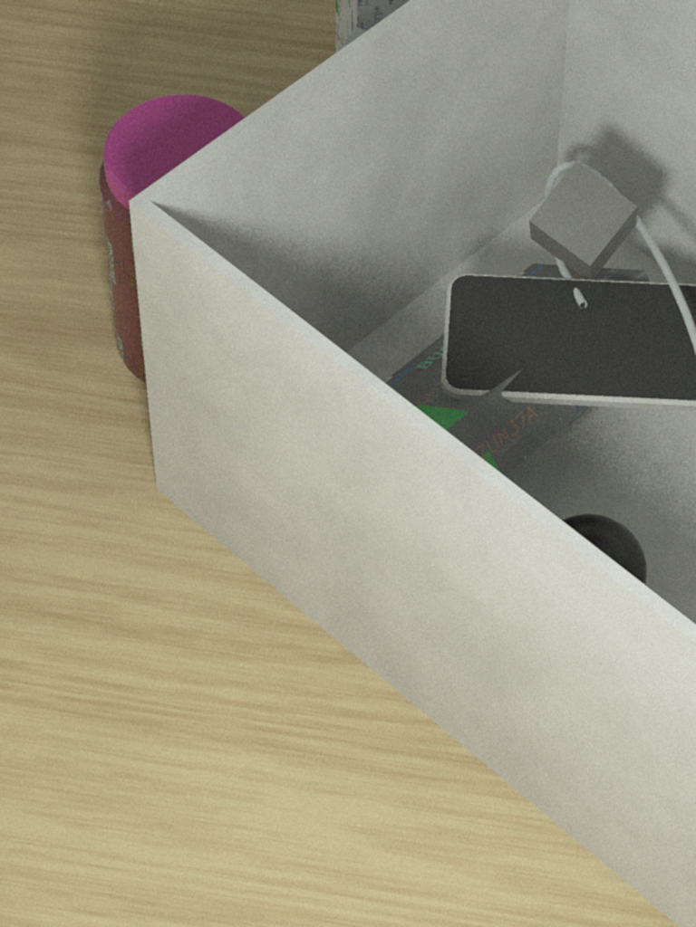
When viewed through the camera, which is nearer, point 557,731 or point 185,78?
point 557,731

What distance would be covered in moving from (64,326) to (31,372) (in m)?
0.04

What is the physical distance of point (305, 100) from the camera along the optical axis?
1.38 metres

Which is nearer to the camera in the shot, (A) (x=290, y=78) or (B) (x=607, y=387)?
(B) (x=607, y=387)

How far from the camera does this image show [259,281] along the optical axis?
1.45m

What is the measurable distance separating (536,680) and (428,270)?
1.078 feet

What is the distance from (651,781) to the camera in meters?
1.29

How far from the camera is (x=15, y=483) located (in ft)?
4.96

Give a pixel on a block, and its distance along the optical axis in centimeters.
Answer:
[583, 221], 144.4 centimeters

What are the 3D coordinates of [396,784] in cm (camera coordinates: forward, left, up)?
(140.2, -2.3, -15.3)

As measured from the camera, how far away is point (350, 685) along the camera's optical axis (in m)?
1.44

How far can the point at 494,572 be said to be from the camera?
128.2cm

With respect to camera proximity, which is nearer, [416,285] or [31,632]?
[31,632]

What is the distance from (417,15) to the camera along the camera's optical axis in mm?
1408

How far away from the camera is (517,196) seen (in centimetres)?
159.8

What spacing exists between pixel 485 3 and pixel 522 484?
245 millimetres

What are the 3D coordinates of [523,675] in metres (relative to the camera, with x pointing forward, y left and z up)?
(1.321, -0.079, -0.095)

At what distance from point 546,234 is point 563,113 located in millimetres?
150
